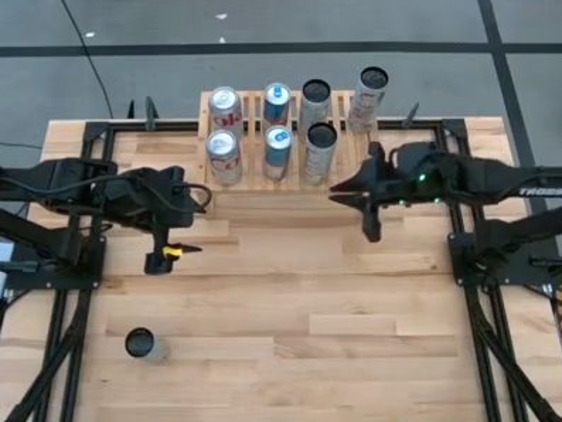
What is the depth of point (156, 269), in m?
0.70
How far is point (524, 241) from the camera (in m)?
0.87
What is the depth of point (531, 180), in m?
0.70
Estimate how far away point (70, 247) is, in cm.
90.4
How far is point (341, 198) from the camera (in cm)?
82.8
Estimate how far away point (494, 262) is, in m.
0.92
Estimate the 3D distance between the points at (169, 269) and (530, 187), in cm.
57.4
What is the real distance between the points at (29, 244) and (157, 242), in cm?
30.1
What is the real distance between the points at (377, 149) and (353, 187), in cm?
8.4
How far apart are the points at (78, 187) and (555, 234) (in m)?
0.81
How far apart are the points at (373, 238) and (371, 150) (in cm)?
16.2
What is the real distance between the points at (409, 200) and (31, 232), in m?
0.69
